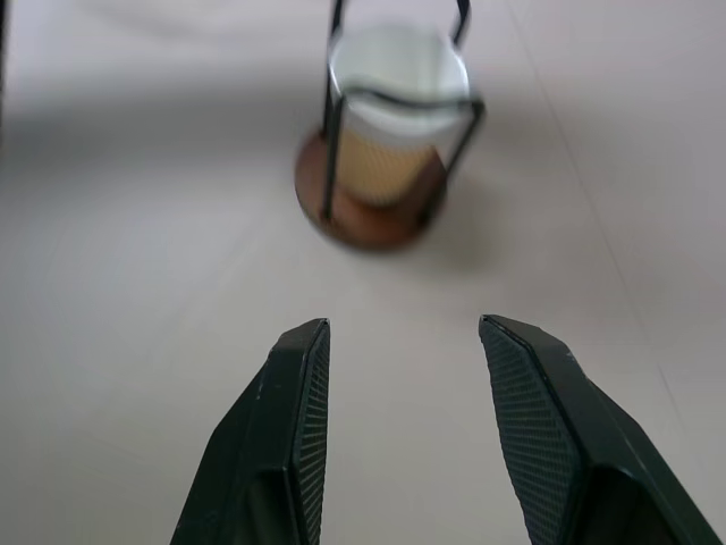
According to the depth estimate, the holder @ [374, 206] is 11.5 in from the camera.
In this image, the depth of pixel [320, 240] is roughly 11.4 in.
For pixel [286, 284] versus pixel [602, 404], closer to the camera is pixel [602, 404].
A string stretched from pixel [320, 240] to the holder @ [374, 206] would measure 1.7 in.
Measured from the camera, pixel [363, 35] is 9.4 in away.
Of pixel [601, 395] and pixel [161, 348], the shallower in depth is pixel [601, 395].
